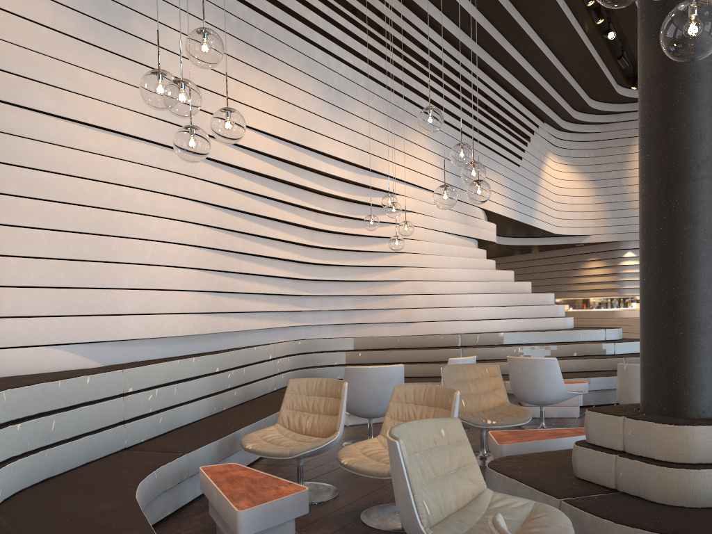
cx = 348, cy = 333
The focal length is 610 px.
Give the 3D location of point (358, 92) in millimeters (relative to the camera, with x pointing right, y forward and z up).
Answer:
(107, 6870, 2703)

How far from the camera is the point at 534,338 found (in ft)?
27.4

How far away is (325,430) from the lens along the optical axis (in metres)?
4.29

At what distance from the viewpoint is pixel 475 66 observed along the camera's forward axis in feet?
32.7

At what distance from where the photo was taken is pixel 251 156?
547 cm

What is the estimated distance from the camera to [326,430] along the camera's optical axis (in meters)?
4.28

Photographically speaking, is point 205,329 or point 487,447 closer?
point 205,329

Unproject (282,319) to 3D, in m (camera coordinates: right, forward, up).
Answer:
(-0.74, 6.88, 0.16)

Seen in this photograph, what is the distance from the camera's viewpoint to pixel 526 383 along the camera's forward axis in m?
5.96

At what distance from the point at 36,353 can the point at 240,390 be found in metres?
2.31

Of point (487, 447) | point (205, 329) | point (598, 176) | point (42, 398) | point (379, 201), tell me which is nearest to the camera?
point (42, 398)

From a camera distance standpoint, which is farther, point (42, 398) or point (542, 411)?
point (542, 411)

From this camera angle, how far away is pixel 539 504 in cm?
261

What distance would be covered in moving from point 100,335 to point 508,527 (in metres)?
2.94

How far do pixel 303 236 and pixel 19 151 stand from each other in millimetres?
3301

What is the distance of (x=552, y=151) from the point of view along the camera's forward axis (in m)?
13.7

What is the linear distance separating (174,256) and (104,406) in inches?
55.0

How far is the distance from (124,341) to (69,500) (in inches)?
65.2

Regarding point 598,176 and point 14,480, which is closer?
point 14,480

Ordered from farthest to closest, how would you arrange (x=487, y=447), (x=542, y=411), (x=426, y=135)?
1. (x=426, y=135)
2. (x=542, y=411)
3. (x=487, y=447)

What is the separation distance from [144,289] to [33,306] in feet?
3.37

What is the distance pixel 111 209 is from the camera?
167 inches

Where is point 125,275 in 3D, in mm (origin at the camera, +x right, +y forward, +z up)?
(-1563, 4288, 403)
